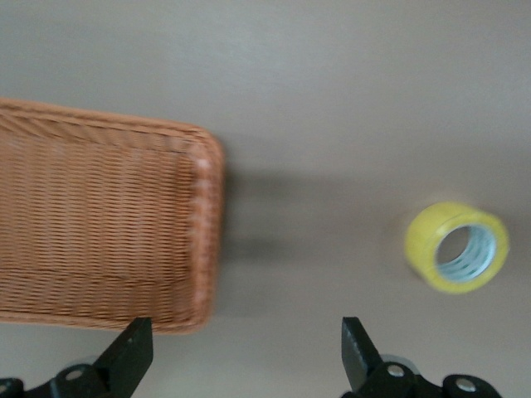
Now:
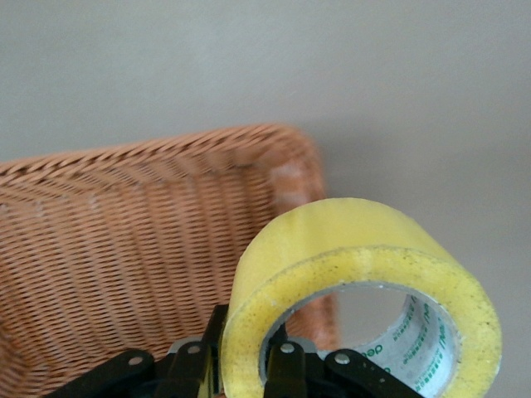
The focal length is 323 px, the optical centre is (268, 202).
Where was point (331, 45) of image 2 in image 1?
[262, 86]
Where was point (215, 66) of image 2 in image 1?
[176, 77]
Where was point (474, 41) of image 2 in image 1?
[362, 112]
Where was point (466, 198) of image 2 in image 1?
[340, 223]
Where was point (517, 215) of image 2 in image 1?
[376, 246]
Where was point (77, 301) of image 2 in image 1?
[24, 219]
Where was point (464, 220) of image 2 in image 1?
[336, 239]
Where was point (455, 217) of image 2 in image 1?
[330, 235]
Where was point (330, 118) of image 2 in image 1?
[250, 136]
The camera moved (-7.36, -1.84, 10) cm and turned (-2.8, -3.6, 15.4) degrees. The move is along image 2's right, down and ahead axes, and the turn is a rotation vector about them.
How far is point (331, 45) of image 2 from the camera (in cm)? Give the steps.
In image 1: (262, 86)
Lens distortion: small
Without the rotation = (262, 86) rotated by (2.8, 3.6, -15.4) degrees = (249, 71)
Shift in x = 249 − 331 = -82 px
Pixels from centre = 249 − 268 = -19 px
Depth = (focal length × move right − pixels from centre × move ahead) ÷ shift = (323 × (-7.36) − (-19) × 10) ÷ (-82) = (-2377.28 − (-190)) ÷ (-82) = -2187.28 ÷ (-82) = 26.7 cm
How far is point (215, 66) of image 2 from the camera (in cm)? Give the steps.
In image 1: (176, 77)
Lens distortion: small
Without the rotation = (176, 77) rotated by (2.8, 3.6, -15.4) degrees = (164, 88)
Shift in x = 164 − 215 = -51 px
Pixels from centre = 164 − 268 = -104 px
Depth = (focal length × move right − pixels from centre × move ahead) ÷ shift = (323 × (-7.36) − (-104) × 10) ÷ (-51) = (-2377.28 − (-1040)) ÷ (-51) = -1337.28 ÷ (-51) = 26.2 cm
